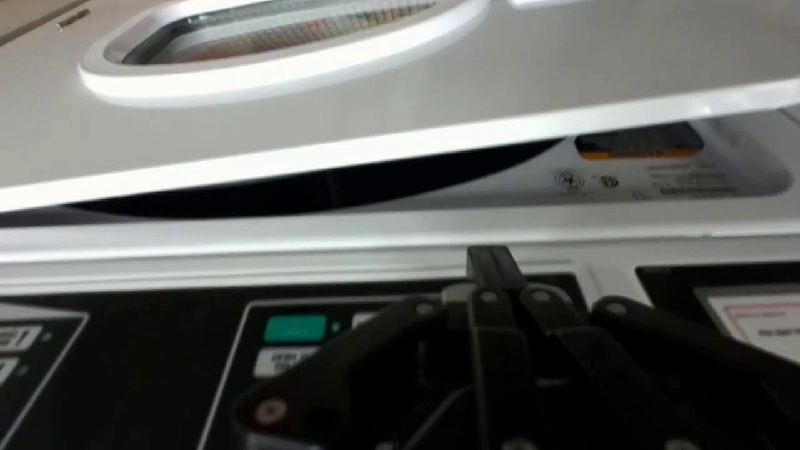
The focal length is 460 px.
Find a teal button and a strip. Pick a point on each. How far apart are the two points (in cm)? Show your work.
Teal button: at (295, 327), depth ≈ 18.5 cm
Strip: at (150, 350), depth ≈ 18.0 cm
Gap in the image plane ≈ 5.6 cm
Depth gap = 18.5 - 18.0 = 0.5 cm
Straight-line distance = √(gap in the image plane² + depth gap²) = √(5.6² + 0.5²) = 5.6 cm
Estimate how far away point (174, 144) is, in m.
0.250
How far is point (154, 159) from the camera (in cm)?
23.7
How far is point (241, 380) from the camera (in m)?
0.168
